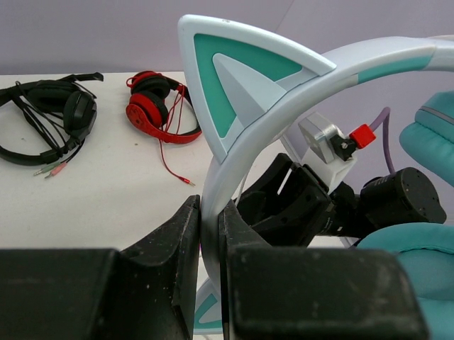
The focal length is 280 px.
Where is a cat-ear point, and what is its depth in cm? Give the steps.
Position in the image: (237, 78)
Edge pixels: (195, 15), (271, 106)
Apparent span = √((271 - 195)² + (106 - 15)²) = 119 px
Actual span ≈ 3.9 cm
Depth = focal length · actual span / apparent span = 280 · 3.9 / 119 = 9.2 cm
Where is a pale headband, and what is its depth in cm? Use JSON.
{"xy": [383, 64], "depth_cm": 9.1}
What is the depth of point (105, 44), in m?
0.62
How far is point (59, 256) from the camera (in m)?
0.03
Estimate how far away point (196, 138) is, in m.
0.66
